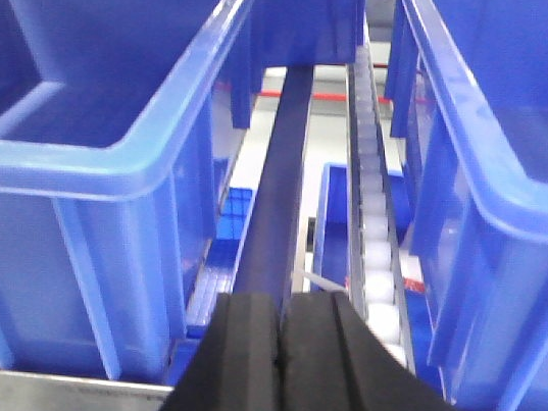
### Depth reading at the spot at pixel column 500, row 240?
about 22.4cm

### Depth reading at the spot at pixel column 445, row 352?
about 30.4cm

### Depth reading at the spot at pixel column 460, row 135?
about 24.2cm

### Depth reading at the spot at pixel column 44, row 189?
about 21.1cm

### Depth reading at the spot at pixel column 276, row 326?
about 10.1cm

